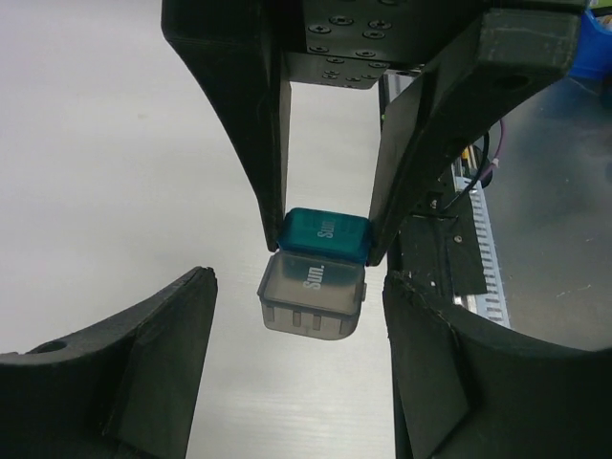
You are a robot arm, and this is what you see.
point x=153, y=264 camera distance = 404 millimetres
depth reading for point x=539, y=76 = 82 millimetres
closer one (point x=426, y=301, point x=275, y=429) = point x=426, y=301
